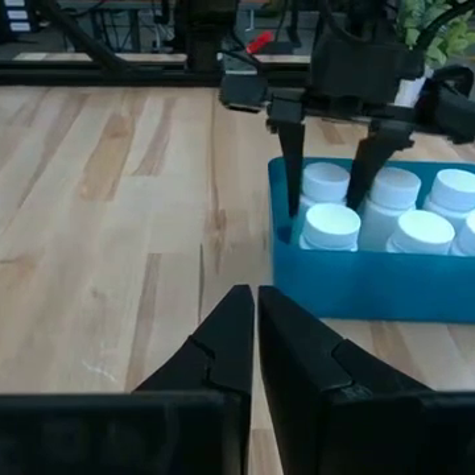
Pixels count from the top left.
Prompt: To pan the camera from the round white cap at pixel (333, 222) toward the bottle at pixel (424, 235), which way should it turn, right or left?
Response: Right.

Prompt: Would a block dropped immediately to the image-right of the bottle at pixel (424, 235) crowd the space between the bottle at pixel (424, 235) and the round white cap at pixel (333, 222)?
Response: No.

